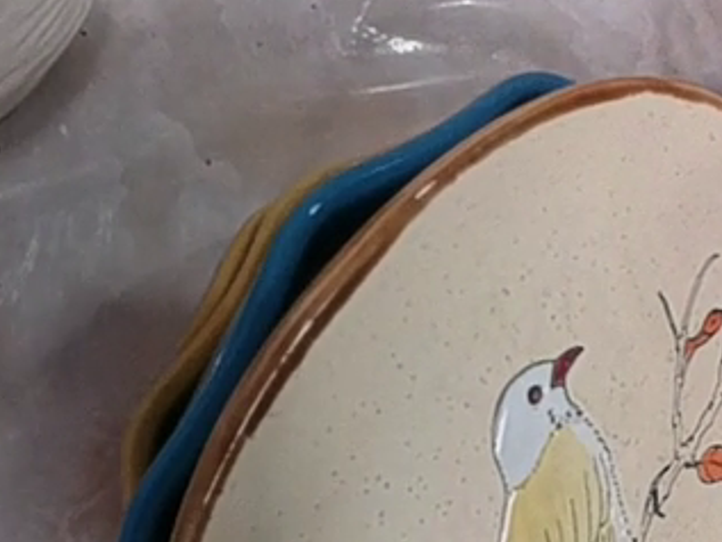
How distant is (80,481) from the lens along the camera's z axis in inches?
6.51

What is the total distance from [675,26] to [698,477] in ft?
0.489

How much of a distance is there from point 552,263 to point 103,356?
97 millimetres

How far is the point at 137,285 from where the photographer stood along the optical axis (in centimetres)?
17.3

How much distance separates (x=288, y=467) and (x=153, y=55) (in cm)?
11.0

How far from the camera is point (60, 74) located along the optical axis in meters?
0.167

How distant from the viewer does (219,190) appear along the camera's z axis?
18.1 centimetres

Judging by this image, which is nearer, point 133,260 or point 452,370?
point 452,370

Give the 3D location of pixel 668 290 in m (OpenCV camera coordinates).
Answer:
(0.063, 0.003, 0.157)

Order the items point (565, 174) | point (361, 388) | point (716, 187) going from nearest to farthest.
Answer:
point (361, 388) → point (565, 174) → point (716, 187)

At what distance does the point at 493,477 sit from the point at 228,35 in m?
0.116

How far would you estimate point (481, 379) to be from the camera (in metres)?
0.130

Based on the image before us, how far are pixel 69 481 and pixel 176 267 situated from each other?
5.3 centimetres

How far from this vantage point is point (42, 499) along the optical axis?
0.161m

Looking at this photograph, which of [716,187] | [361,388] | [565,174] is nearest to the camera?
[361,388]

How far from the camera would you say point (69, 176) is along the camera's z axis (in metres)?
0.167

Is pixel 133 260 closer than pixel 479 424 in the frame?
No

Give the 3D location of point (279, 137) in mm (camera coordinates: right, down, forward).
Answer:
(-19, -31, 187)

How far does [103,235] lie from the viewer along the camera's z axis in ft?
0.557

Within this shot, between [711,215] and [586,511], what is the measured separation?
0.067m

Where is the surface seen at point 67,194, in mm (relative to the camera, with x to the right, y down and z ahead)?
(-63, -18, 167)

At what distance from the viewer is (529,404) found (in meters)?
0.138

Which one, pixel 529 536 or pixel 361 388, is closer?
pixel 361 388
